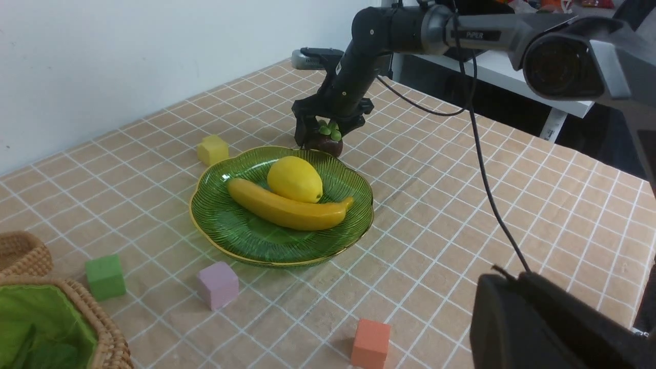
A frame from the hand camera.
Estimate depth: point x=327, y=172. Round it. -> 72 centimeters
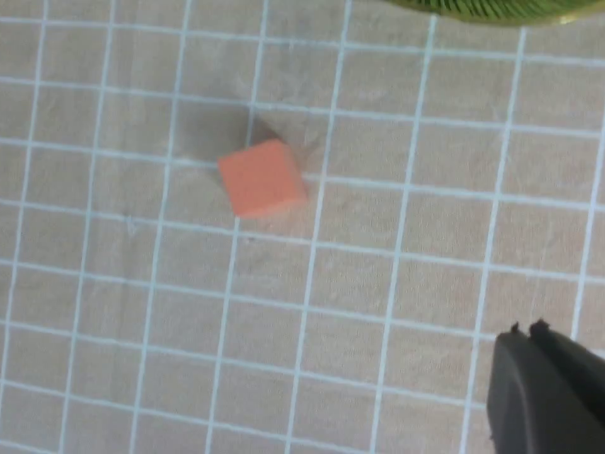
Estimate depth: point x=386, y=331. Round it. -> 32 centimeters
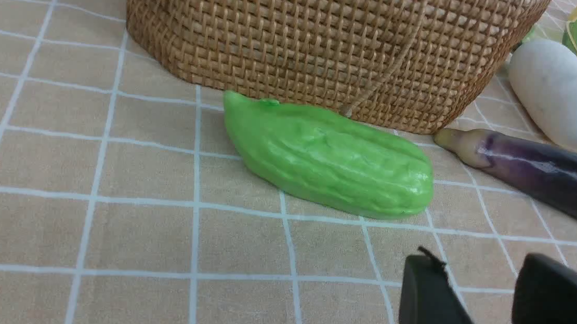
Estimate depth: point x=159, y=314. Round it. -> 20 centimeters
